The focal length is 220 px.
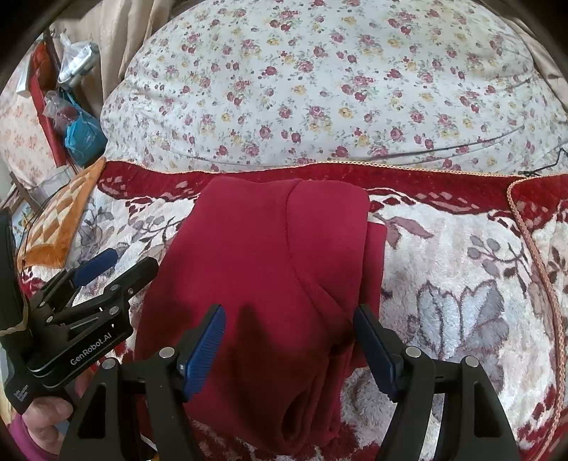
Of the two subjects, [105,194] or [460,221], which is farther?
[105,194]

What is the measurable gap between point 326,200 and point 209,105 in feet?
1.457

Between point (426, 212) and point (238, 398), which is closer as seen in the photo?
point (238, 398)

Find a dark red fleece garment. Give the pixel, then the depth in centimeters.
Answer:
[270, 270], 15.6 centimeters

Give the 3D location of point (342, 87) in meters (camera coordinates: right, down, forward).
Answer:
(0.110, -0.318, 0.327)

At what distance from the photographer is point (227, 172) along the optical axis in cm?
46.3

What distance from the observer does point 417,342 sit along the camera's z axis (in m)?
0.152

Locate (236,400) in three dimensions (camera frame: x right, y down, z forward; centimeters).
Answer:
(-3.0, 9.0, 10.8)

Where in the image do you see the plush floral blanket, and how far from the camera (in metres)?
[461, 270], 0.186 metres

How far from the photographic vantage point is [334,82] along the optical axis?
0.327 meters

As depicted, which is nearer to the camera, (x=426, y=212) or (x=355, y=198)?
(x=355, y=198)

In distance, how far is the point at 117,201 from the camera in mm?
445

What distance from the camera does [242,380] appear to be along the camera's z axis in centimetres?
11.5

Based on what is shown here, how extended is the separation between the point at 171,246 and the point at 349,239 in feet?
0.531

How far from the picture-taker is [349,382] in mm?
148

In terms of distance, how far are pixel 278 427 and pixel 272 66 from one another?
55.0cm

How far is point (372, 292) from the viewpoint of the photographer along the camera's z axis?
15.1 centimetres

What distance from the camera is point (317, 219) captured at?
174 mm

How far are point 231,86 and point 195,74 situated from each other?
138 mm
